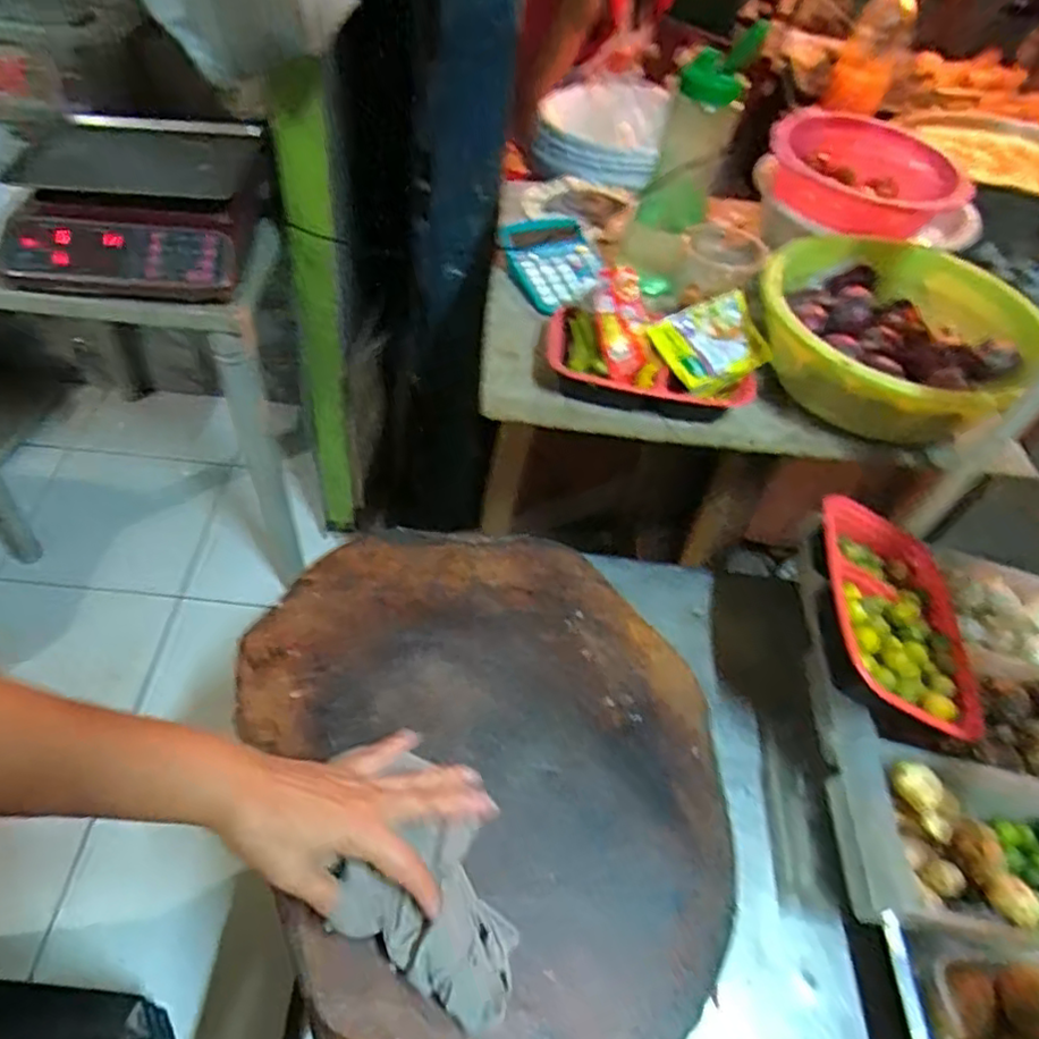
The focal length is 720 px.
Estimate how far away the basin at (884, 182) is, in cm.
93.6
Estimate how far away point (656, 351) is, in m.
0.743
